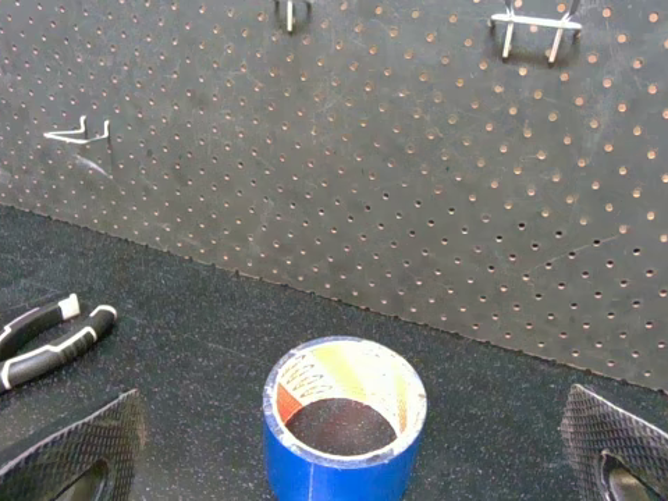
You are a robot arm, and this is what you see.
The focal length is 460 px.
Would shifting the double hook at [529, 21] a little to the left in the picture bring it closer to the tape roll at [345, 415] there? yes
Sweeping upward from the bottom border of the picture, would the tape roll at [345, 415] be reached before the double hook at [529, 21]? yes
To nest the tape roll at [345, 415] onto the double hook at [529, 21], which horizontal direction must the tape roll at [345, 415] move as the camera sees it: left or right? right
